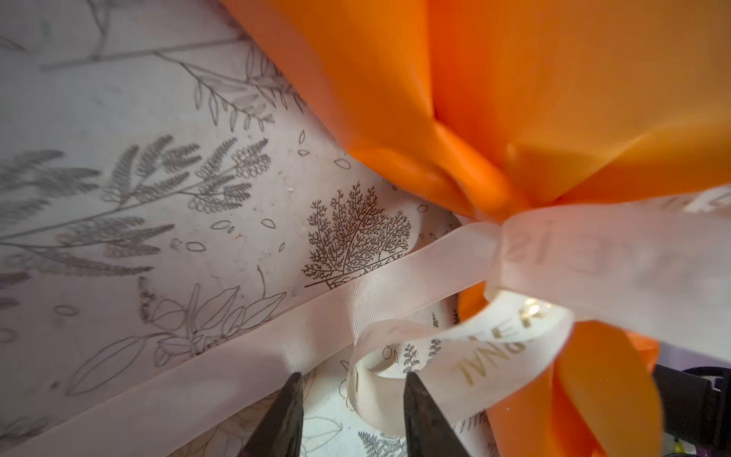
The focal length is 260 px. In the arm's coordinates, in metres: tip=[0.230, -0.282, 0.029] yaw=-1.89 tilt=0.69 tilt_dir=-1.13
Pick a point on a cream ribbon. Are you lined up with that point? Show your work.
Cream ribbon: pixel (636, 267)
Spot straight below the gripper: (327, 362)
Gap right in the image ≈ 0.033 m
Gap up in the image ≈ 0.046 m
Image right, in the arm's axes = (cos(yaw), sin(yaw)) = (cos(-1.89), sin(-1.89)) = (-0.314, -0.949)
Image up, in the arm's axes = (-sin(yaw), cos(yaw)) = (0.949, -0.314)
Move = gap right × image right + gap up × image up = 0.033 × (-0.314, -0.949) + 0.046 × (0.949, -0.314) = (0.033, -0.046) m
New position = tip + move = (0.230, -0.282) + (0.033, -0.046) = (0.263, -0.328) m
Distance to move = √(0.033² + (-0.046)²) = 0.057 m
Lined up (within 0.02 m)? 0.057 ≥ 0.02, so no
